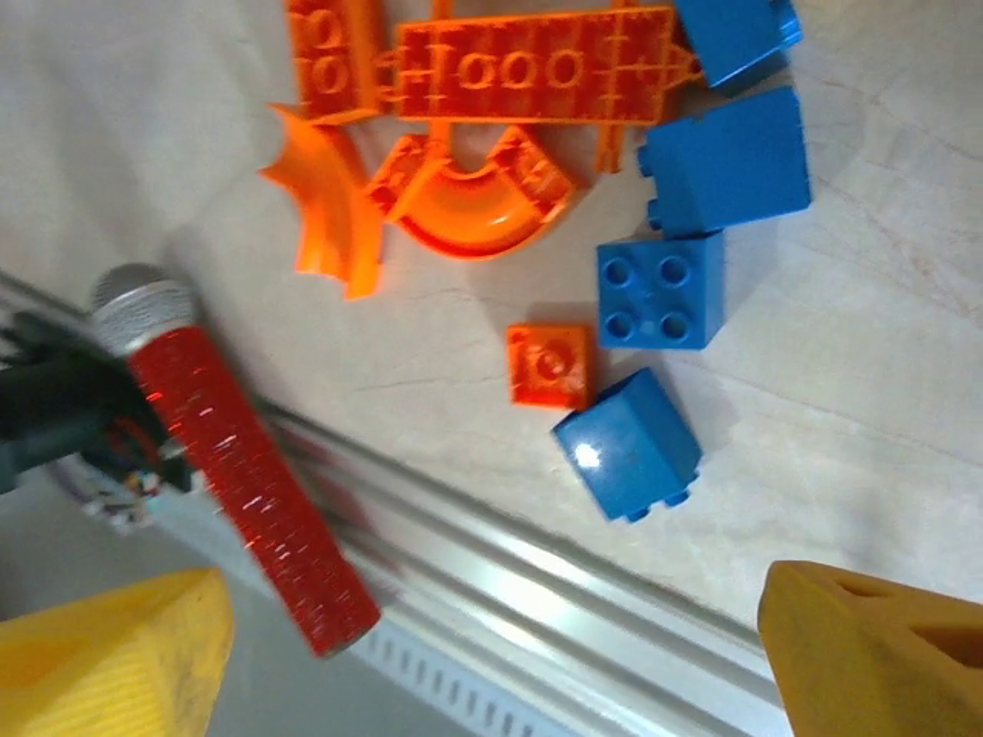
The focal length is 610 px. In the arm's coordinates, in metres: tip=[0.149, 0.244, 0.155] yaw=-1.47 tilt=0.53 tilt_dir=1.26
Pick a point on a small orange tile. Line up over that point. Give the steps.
Small orange tile: at (552, 367)
Where the gripper would land: (684, 374)
Offset right in the picture ≈ -0.047 m
Offset up in the picture ≈ 0.000 m
Picture right, in the arm's axes = (cos(yaw), sin(yaw)) = (cos(-1.47), sin(-1.47)) = (0.101, -0.995)
Picture up, in the arm's axes = (-sin(yaw), cos(yaw)) = (0.995, 0.101)
Move = offset right × picture right + offset up × picture up = -0.047 × (0.101, -0.995) + 0.000 × (0.995, 0.101) = (-0.005, 0.047) m
New position = tip + move = (0.149, 0.244) + (-0.005, 0.047) = (0.144, 0.291) m
Distance to move = √((-0.005)² + 0.047²) = 0.047 m
Lined up before moving (within 0.02 m)? 0.047 ≥ 0.02, so no
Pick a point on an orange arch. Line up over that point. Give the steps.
Orange arch: at (469, 191)
Where the gripper would land: (684, 374)
Offset right in the picture ≈ -0.080 m
Offset up in the picture ≈ 0.065 m
Picture right, in the arm's axes = (cos(yaw), sin(yaw)) = (cos(-1.47), sin(-1.47)) = (0.101, -0.995)
Picture up, in the arm's axes = (-sin(yaw), cos(yaw)) = (0.995, 0.101)
Move = offset right × picture right + offset up × picture up = -0.080 × (0.101, -0.995) + 0.065 × (0.995, 0.101) = (0.057, 0.086) m
New position = tip + move = (0.149, 0.244) + (0.057, 0.086) = (0.206, 0.330) m
Distance to move = √(0.057² + 0.086²) = 0.103 m
Lined up before moving (within 0.02 m)? 0.103 ≥ 0.02, so no
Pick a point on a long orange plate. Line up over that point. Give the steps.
Long orange plate: at (530, 69)
Where the gripper would land: (684, 374)
Offset right in the picture ≈ -0.049 m
Offset up in the picture ≈ 0.101 m
Picture right, in the arm's axes = (cos(yaw), sin(yaw)) = (cos(-1.47), sin(-1.47)) = (0.101, -0.995)
Picture up, in the arm's axes = (-sin(yaw), cos(yaw)) = (0.995, 0.101)
Move = offset right × picture right + offset up × picture up = -0.049 × (0.101, -0.995) + 0.101 × (0.995, 0.101) = (0.096, 0.059) m
New position = tip + move = (0.149, 0.244) + (0.096, 0.059) = (0.245, 0.303) m
Distance to move = √(0.096² + 0.059²) = 0.113 m
Lined up before moving (within 0.02 m)? 0.113 ≥ 0.02, so no
